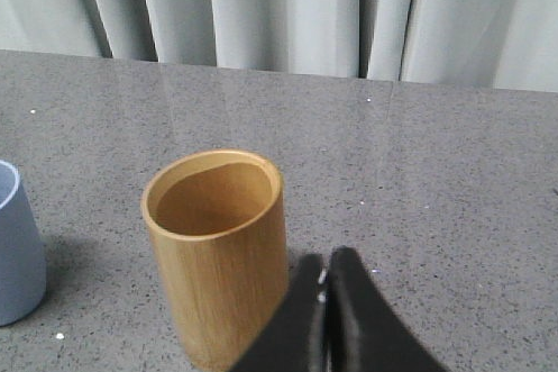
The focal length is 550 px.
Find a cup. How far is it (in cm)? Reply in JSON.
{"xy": [212, 208], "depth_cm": 37.3}
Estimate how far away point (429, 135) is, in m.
0.59
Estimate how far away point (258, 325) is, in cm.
34.2
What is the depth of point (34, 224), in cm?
39.1
